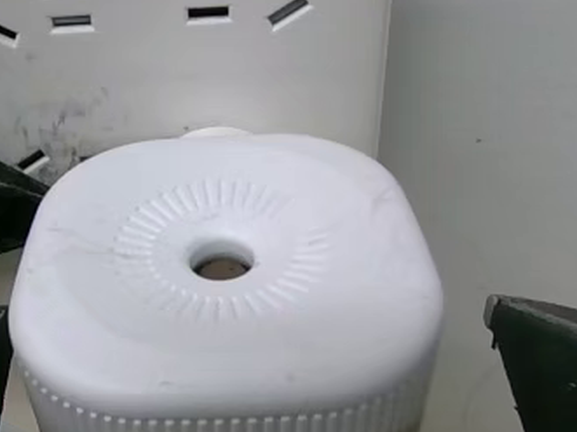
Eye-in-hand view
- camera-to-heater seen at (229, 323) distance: 3.2 in.
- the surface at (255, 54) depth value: 4.8 in.
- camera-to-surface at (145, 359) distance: 3.0 in.
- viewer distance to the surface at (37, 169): 5.2 in.
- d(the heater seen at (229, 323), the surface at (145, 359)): 0.4 in.
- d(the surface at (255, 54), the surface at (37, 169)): 1.9 in.
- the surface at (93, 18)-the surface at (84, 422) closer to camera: The surface at (84, 422).
